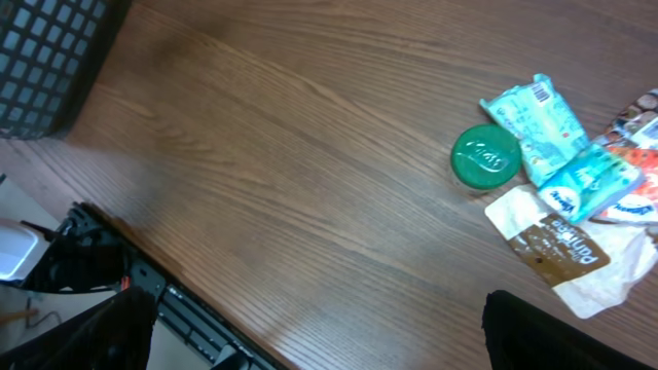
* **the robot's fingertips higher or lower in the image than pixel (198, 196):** Lower
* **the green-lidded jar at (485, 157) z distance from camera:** 13.1 inches
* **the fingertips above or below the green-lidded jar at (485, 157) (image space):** Below
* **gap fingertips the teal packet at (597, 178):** 13.5 inches
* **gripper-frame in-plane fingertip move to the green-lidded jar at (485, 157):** Right: 6.2 inches, then down: 1.7 inches
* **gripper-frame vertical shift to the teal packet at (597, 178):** Down: 2.2 inches
